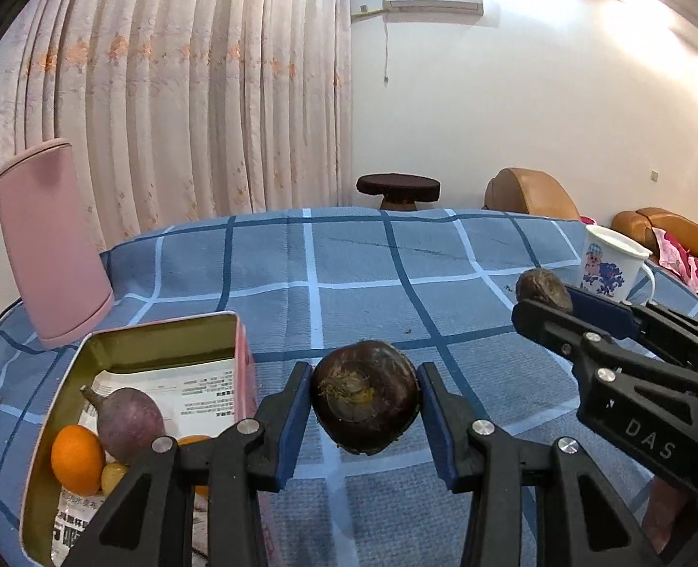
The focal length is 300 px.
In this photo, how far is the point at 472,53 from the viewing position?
67.66 inches

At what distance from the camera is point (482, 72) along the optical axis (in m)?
1.777

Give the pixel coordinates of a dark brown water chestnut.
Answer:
(364,395)

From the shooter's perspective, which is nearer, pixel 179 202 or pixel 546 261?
pixel 546 261

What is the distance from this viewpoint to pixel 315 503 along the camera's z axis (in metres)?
0.127

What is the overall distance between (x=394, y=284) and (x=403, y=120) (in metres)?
2.386

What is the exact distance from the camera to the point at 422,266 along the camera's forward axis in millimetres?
358

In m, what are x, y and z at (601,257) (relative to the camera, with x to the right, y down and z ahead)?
(0.296, -0.034, 0.256)

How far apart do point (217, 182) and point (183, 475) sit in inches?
55.59

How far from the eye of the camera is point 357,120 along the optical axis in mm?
2319

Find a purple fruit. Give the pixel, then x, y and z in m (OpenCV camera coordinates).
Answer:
(130,424), at (-0.124, 0.077, 0.119)

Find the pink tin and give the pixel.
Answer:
(241, 347)

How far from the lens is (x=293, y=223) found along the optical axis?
0.376 meters

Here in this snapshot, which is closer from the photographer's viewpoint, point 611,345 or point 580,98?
point 611,345

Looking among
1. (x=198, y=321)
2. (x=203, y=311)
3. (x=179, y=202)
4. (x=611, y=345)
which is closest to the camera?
(x=611, y=345)

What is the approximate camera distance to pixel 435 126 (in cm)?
217.1

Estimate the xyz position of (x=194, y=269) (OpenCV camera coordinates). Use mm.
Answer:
(-193, -18, 337)

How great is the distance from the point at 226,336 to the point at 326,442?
11.2 centimetres

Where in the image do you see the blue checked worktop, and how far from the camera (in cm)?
(359, 269), 34.9 cm

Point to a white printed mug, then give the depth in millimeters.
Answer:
(610, 265), 246 millimeters

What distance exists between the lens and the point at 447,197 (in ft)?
7.904

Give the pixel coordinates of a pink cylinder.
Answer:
(50,240)

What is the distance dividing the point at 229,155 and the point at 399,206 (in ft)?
4.114
